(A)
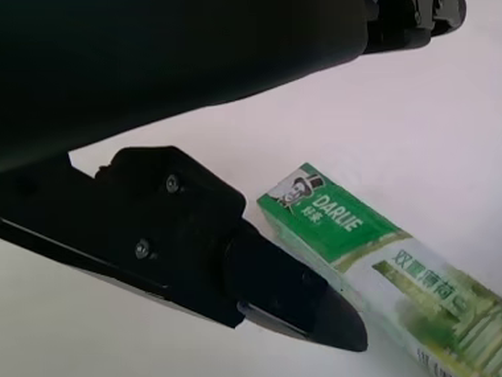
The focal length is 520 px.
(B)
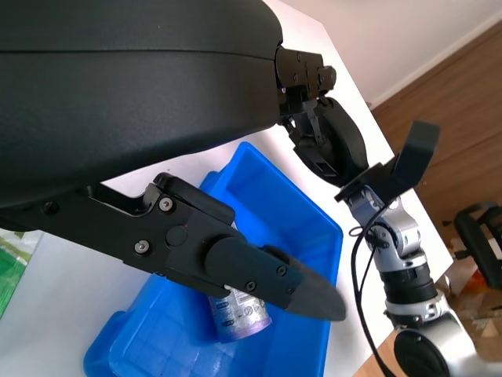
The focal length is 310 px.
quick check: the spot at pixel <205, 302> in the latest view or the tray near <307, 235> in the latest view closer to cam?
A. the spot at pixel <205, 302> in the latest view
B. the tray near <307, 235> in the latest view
A

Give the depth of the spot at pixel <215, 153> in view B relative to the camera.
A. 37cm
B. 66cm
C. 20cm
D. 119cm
A

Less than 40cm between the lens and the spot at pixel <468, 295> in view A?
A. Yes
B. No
A

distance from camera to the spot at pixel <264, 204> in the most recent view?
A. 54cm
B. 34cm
B

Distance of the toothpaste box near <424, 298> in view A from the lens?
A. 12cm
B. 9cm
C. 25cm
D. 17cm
D

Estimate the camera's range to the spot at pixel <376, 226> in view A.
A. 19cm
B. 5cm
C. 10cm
A

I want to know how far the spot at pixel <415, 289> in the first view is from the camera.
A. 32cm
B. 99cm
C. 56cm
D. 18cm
D

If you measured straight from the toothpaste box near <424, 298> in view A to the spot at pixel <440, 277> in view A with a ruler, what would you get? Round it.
1cm.

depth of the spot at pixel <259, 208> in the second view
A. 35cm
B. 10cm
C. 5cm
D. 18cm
A

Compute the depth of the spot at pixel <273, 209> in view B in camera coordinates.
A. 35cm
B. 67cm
A

